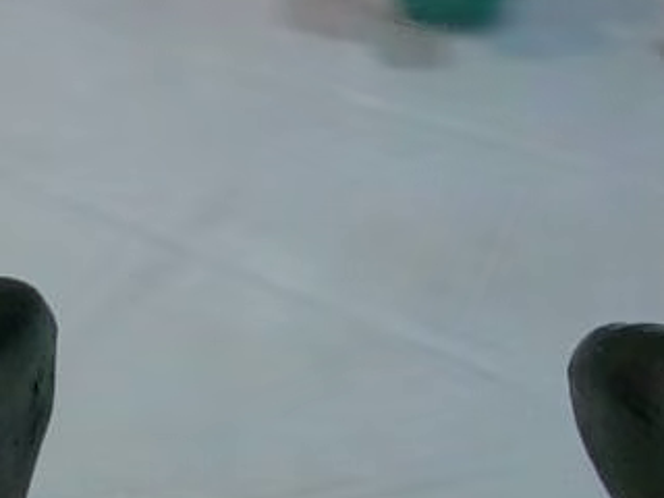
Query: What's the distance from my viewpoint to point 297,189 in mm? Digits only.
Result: 270
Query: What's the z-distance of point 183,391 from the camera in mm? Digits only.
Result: 193
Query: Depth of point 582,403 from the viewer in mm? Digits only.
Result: 105
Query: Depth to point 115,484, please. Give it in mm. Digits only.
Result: 169
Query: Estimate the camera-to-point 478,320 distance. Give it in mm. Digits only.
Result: 219
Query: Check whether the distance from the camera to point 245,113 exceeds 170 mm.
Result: Yes
